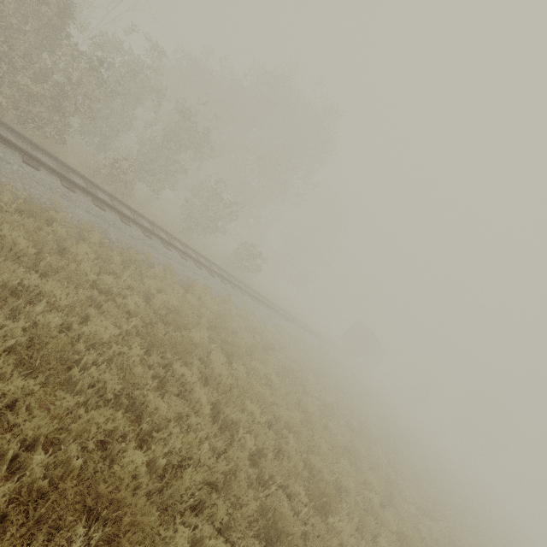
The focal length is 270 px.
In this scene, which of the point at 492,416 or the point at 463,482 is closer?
the point at 463,482

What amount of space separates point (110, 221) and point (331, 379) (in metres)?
14.1

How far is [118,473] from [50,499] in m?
0.83

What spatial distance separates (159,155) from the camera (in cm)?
1717

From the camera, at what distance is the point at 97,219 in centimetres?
871

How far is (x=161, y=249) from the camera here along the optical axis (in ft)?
36.2

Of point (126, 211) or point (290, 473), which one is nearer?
point (290, 473)

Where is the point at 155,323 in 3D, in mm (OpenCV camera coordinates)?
(-3150, 1340, 7332)

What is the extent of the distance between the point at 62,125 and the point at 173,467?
1355 cm

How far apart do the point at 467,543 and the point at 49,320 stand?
1670 centimetres

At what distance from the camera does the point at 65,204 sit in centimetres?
777

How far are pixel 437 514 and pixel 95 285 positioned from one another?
14.7 metres

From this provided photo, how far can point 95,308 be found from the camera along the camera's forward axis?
546 cm

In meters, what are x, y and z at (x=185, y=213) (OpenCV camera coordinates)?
(-5.87, -4.03, 18.31)

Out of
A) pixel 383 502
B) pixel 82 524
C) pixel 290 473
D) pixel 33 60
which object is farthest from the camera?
pixel 33 60

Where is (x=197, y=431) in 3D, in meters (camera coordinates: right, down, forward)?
(-1.39, 2.86, 4.97)

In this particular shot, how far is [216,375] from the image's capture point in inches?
265

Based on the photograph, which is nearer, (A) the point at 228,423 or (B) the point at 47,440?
(B) the point at 47,440

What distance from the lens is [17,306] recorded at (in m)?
4.29

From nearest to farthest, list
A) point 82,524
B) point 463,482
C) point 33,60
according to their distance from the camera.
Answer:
point 82,524 < point 33,60 < point 463,482

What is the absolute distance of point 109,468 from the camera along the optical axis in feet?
11.8

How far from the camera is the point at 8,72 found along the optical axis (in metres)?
9.27
